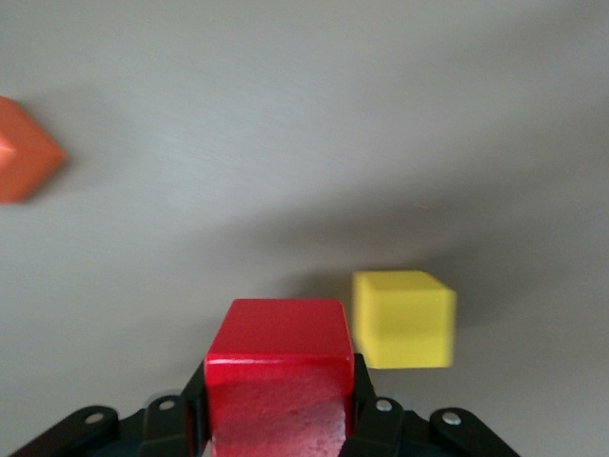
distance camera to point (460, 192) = 9.9 inches.
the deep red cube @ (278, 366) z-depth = 4.8 inches.
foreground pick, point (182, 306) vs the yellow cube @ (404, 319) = The yellow cube @ (404, 319).
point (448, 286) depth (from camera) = 10.3 inches.
